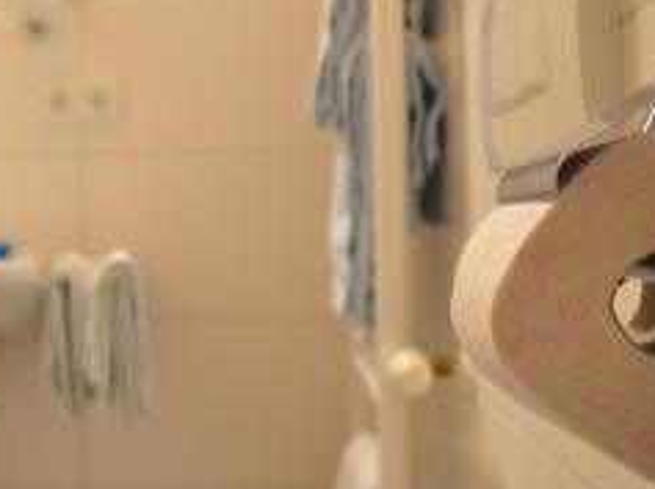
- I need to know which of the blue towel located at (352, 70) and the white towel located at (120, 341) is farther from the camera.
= white towel
